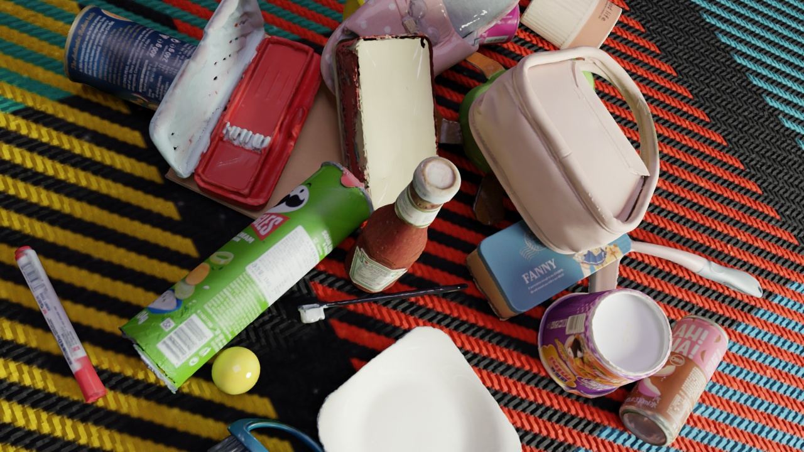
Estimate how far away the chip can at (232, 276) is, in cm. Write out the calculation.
Opposite edges: (145, 364), (355, 178)
Physical size across the line of sight ~ 25.0 cm
Apparent size = sqrt((355 - 145)**2 + (364 - 178)**2) = 281 px
Focal length ~ 580 px
Depth = focal length * physical size / apparent size = 580 * 25.0 / 281 = 51.6 cm
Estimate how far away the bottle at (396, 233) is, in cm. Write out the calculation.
Opposite edges: (453, 163), (355, 286)
Physical size across the line of sight ~ 13.7 cm
Apparent size = sqrt((453 - 355)**2 + (286 - 163)**2) = 157 px
Depth = focal length * physical size / apparent size = 580 * 13.7 / 157 = 50.6 cm
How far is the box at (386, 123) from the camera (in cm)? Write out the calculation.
Opposite edges: (376, 36), (391, 204)
Physical size across the line of sight ~ 16.6 cm
Apparent size = sqrt((391 - 376)**2 + (204 - 36)**2) = 169 px
Depth = focal length * physical size / apparent size = 580 * 16.6 / 169 = 57.0 cm
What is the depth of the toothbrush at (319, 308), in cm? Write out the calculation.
Opposite edges: (300, 315), (467, 287)
Physical size across the line of sight ~ 17.0 cm
Apparent size = sqrt((467 - 300)**2 + (315 - 287)**2) = 169 px
Depth = focal length * physical size / apparent size = 580 * 17.0 / 169 = 58.3 cm
